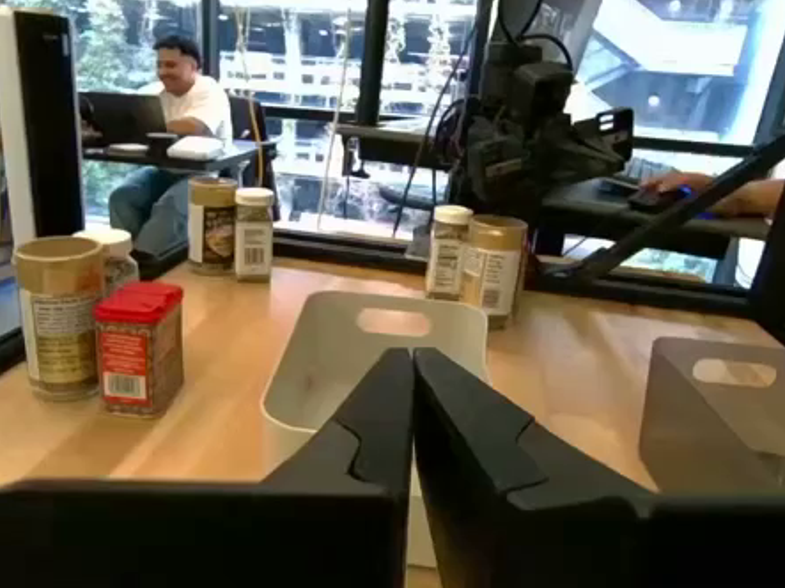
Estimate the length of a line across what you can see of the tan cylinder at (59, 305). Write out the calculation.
True span: about 11.8 cm
Endpoints: (59, 238), (59, 399)
Span in pixels = 399 - 238 = 161 px
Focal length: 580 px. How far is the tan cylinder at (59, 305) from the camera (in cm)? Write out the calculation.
Distance = focal length * true span / span in pixels = 580 * 11.8 / 161 = 42.5 cm
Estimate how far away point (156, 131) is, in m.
2.275
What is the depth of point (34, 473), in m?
0.351
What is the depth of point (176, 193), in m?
2.618
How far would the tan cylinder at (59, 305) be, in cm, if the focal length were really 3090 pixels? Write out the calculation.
Distance = focal length * true span / span in pixels = 3090 * 11.8 / 161 = 226.5 cm
